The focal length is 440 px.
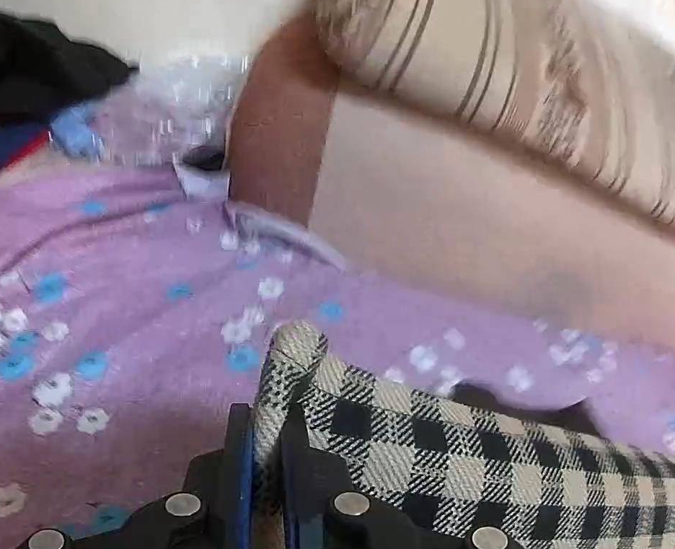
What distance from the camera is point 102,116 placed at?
44.9 centimetres

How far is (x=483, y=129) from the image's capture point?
1.353 ft

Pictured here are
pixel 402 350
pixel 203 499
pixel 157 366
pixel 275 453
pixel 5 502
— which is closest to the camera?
pixel 203 499

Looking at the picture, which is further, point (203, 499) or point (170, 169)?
point (170, 169)

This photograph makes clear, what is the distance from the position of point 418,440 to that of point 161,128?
44.8cm

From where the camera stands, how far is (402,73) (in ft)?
1.258

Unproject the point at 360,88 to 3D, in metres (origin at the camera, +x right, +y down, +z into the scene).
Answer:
(0.027, -0.184, 0.414)

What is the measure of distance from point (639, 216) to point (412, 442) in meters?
0.498

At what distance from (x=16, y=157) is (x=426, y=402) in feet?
1.547

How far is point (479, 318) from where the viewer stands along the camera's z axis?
445 mm

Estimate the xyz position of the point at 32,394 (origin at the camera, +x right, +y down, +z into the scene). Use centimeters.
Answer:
(-18.7, 7.4, 22.0)

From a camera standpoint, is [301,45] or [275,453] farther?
[301,45]

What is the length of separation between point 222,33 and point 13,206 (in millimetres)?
447

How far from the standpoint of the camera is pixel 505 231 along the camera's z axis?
1.482 ft

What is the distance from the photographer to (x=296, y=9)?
57.8 centimetres

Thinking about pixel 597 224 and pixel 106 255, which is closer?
pixel 106 255

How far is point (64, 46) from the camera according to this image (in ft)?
1.460

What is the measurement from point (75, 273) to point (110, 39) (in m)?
0.513

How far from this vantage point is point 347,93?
41.5 centimetres

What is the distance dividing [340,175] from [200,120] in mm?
180

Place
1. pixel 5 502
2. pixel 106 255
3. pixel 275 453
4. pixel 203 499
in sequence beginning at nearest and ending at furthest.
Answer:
pixel 203 499 < pixel 275 453 < pixel 5 502 < pixel 106 255

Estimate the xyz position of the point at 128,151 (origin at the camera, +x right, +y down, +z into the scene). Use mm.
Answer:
(-214, -132, 413)

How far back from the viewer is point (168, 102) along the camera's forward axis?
489 millimetres
